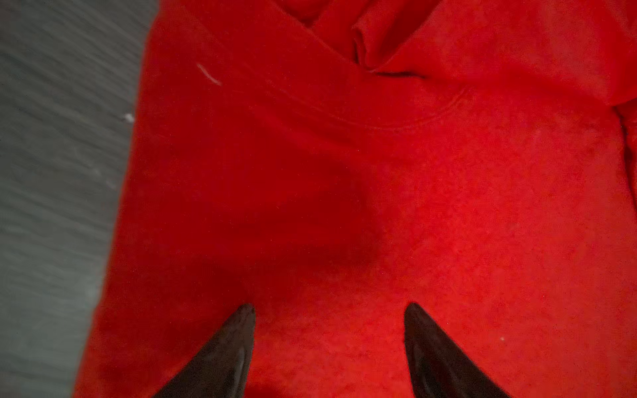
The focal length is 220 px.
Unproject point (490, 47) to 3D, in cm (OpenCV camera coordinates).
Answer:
(7.9, -6.5, 10.8)

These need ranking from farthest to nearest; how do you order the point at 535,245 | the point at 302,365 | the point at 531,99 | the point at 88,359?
the point at 535,245
the point at 531,99
the point at 302,365
the point at 88,359

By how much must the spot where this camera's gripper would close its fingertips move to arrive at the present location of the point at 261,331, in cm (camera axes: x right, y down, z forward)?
(-2.9, 0.9, 0.7)

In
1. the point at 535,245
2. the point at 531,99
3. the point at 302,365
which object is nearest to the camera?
the point at 302,365

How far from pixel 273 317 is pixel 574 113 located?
0.218m

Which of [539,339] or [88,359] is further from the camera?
[539,339]

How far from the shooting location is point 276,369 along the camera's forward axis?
10.5 centimetres

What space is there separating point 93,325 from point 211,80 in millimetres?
94

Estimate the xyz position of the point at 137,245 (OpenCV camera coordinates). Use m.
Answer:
(-0.070, 0.019, 0.082)

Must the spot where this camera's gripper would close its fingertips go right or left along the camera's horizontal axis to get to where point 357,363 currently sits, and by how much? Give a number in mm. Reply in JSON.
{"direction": "right", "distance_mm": 18}

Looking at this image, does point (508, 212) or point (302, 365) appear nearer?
point (302, 365)

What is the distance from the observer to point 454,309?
0.138 meters

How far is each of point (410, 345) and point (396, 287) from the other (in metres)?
0.037

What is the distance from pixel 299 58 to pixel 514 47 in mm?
106

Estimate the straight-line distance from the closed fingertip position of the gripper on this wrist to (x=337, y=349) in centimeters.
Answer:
3.4

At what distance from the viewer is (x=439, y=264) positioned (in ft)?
0.425

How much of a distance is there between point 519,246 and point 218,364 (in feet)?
0.594

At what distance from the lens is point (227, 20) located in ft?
0.277

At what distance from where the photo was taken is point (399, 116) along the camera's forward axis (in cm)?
11.0

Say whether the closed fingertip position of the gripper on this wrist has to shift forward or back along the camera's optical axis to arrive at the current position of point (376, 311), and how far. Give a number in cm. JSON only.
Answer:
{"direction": "forward", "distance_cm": 2.6}

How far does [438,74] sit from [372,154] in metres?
0.049

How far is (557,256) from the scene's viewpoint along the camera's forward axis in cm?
16.4

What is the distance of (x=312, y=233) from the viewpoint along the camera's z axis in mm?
104

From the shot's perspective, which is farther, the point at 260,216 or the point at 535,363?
the point at 535,363

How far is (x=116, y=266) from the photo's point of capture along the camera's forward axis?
81 mm

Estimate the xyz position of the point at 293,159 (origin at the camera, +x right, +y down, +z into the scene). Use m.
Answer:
(-0.014, -0.013, 0.097)

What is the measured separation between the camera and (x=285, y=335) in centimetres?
10.5
